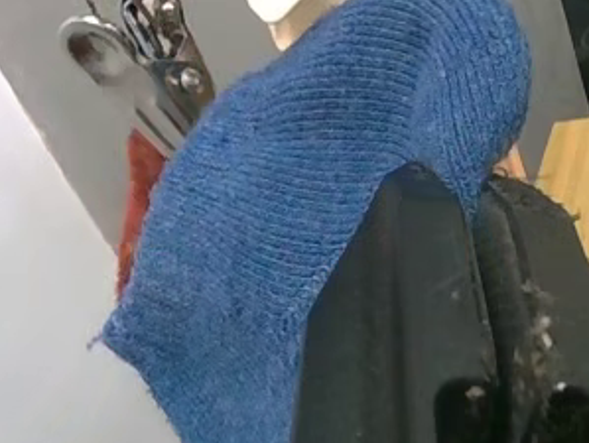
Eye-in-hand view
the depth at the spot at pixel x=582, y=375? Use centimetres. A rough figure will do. 6 cm.
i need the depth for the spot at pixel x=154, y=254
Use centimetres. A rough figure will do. I'd estimate 13 cm.
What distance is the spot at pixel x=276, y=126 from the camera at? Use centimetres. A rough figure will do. Maybe 11 cm.
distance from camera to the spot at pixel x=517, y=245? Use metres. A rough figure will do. It's about 0.08 m away.
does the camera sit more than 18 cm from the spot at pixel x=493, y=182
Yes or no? No
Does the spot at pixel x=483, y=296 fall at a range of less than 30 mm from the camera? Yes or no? No
